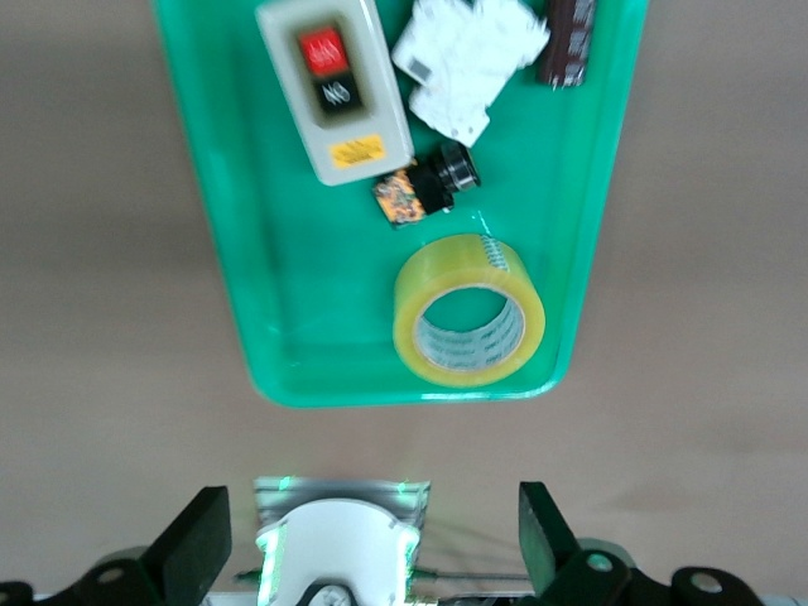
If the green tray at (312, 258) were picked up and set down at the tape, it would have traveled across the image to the right.
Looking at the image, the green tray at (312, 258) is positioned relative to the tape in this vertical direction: up.
